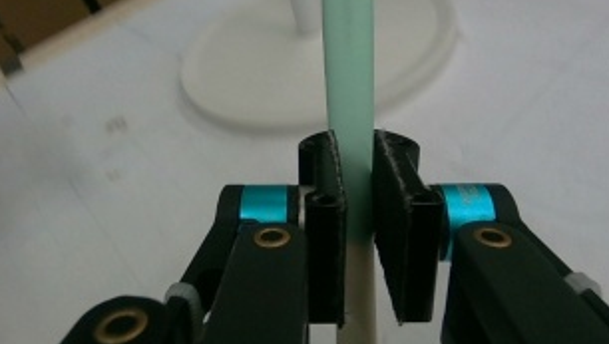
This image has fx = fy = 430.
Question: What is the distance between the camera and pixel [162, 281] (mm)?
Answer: 216 mm

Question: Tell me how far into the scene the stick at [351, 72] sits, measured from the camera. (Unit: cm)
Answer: 10.0 cm

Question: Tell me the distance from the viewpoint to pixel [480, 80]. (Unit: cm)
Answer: 25.9 cm

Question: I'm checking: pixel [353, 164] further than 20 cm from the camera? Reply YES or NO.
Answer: NO

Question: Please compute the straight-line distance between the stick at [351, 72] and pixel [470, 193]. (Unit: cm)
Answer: 3.9 cm

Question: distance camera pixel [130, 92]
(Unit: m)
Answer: 0.347 m

